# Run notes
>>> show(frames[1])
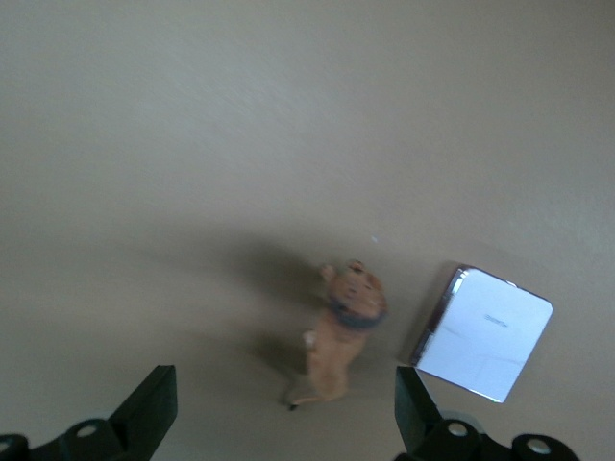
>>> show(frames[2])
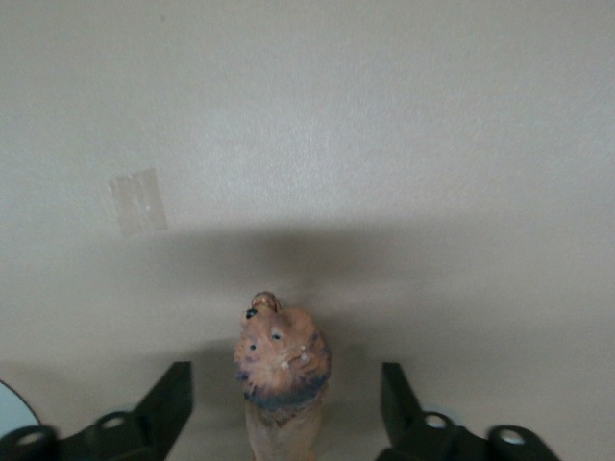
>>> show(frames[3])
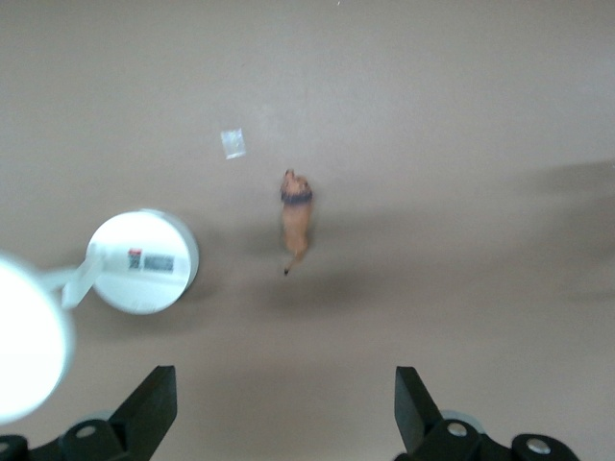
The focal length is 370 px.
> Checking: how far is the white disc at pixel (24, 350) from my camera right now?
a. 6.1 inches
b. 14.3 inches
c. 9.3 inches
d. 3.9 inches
c
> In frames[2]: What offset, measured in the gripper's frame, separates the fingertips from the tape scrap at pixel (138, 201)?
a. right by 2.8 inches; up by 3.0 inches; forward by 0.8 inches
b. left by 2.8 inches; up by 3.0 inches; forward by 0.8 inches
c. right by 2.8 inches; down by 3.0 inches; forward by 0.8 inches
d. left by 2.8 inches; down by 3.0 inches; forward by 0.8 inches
b
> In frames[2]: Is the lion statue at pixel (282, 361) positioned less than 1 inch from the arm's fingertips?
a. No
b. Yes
a
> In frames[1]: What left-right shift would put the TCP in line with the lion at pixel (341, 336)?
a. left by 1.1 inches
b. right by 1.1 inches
b
